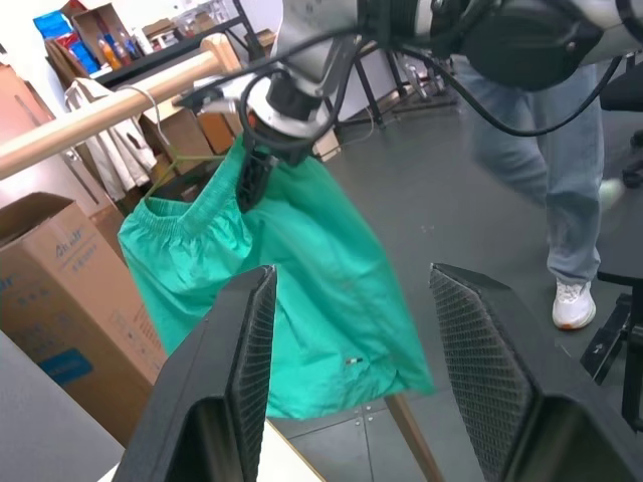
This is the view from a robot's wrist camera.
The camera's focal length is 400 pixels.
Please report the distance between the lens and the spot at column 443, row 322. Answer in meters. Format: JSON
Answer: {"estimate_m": 0.100}
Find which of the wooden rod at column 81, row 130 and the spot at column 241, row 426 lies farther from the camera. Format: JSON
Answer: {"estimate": "wooden rod at column 81, row 130"}
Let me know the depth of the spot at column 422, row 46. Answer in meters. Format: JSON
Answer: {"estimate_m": 0.279}
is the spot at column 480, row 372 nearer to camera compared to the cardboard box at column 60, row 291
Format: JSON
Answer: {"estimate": true}
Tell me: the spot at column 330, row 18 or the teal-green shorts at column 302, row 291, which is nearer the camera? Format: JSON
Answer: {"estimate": "spot at column 330, row 18"}
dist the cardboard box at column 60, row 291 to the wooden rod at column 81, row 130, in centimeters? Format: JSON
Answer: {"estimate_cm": 71.3}
